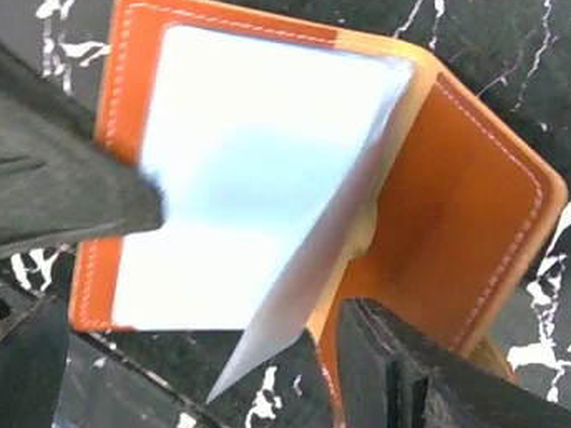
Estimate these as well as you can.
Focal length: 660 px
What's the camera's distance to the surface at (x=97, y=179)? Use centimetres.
That's 16.8 cm.

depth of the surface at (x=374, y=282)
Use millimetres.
Its depth is about 190 mm.

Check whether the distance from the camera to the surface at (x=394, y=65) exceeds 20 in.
nope

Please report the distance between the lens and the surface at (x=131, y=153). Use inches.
Maybe 6.8 in.

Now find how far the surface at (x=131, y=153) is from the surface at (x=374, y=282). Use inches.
About 3.1 in, straight-line.

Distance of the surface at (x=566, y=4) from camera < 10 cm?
nope

